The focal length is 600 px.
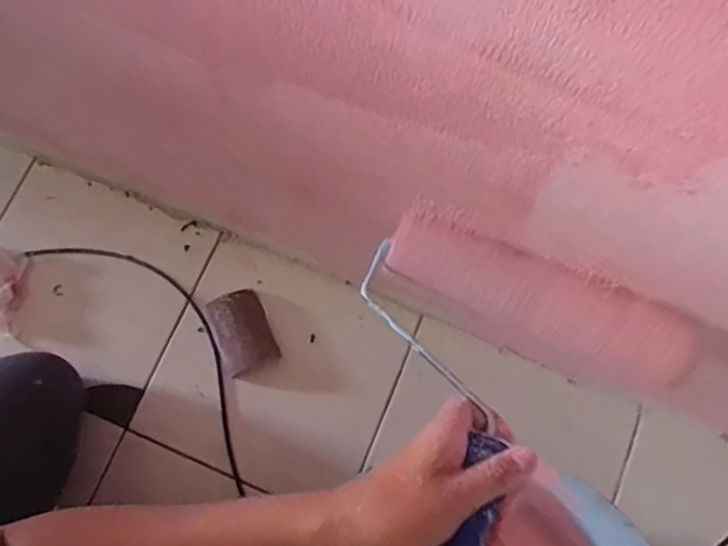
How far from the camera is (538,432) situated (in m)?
0.805

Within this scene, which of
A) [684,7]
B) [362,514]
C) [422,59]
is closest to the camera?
[684,7]

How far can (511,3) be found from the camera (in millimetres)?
230

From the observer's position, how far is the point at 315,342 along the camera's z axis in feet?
2.647

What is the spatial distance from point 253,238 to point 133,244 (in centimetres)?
17.4

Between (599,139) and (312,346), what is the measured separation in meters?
0.568

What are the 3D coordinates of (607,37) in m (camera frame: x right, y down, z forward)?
(0.091, -0.088, 0.228)

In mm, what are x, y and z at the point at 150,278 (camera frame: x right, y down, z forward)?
(-303, 8, 844)

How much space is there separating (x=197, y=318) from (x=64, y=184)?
0.959 ft

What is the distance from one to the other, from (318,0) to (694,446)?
743 millimetres

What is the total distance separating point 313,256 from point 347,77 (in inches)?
19.40

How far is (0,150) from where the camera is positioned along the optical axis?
899 mm

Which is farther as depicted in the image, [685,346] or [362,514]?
[685,346]

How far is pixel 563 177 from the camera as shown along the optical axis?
336 mm

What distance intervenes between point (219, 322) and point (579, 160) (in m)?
0.581

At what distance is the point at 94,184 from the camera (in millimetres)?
873

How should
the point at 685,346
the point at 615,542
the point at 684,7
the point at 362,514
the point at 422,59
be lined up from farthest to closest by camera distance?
the point at 615,542 → the point at 685,346 → the point at 362,514 → the point at 422,59 → the point at 684,7

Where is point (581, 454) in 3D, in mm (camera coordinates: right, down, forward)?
(279, 234, 785)

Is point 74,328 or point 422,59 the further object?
point 74,328

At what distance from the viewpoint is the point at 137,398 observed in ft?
2.608

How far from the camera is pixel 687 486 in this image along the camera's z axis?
764mm

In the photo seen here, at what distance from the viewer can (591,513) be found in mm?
612

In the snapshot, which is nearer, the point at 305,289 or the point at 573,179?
the point at 573,179
